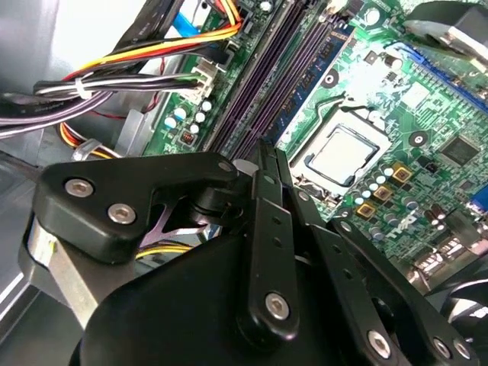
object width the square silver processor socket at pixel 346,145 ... 5.5 centimetres.
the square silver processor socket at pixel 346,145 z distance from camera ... 20.2 centimetres.
